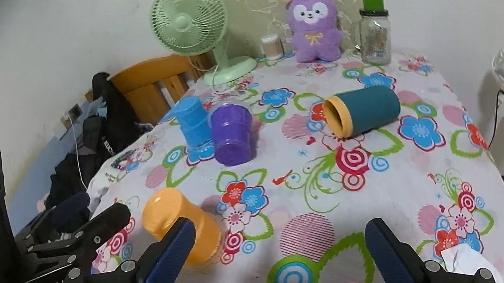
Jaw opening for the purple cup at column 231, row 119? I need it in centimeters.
5.6
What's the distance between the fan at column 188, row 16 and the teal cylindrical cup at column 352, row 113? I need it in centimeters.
43.2
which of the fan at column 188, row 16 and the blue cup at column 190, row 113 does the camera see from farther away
fan
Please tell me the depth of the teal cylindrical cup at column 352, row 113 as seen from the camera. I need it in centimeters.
27.2
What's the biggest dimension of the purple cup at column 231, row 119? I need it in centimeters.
9.5
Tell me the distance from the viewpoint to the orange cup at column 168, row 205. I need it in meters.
0.186
